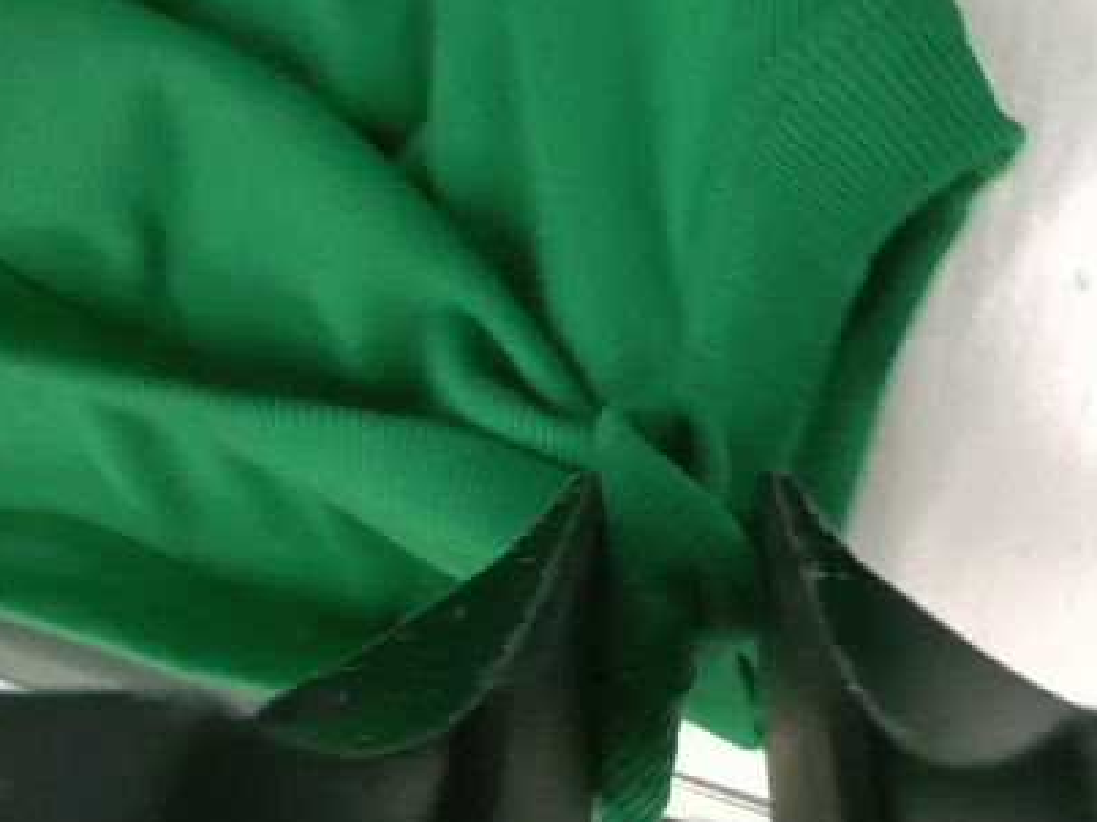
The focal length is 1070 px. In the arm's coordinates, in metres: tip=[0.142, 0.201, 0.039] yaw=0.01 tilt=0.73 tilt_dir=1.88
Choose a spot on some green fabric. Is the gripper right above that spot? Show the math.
Green fabric: pixel (398, 107)
Going straight down, the gripper lands at: (683, 493)
Gap right in the picture ≈ -0.051 m
Gap up in the picture ≈ 0.054 m
Picture right, in the arm's axes = (cos(yaw), sin(yaw)) = (cos(0.01), sin(0.01)) = (1.000, 0.010)
Picture up, in the arm's axes = (-sin(yaw), cos(yaw)) = (-0.010, 1.000)
Move = gap right × picture right + gap up × picture up = -0.051 × (1.000, 0.010) + 0.054 × (-0.010, 1.000) = (-0.052, 0.053) m
Goal = tip + move = (0.142, 0.201) + (-0.052, 0.053) = (0.090, 0.254) m
Length of the move = √((-0.052)² + 0.053²) = 0.074 m
Lined up (within 0.02 m)? 0.074 ≥ 0.02, so no
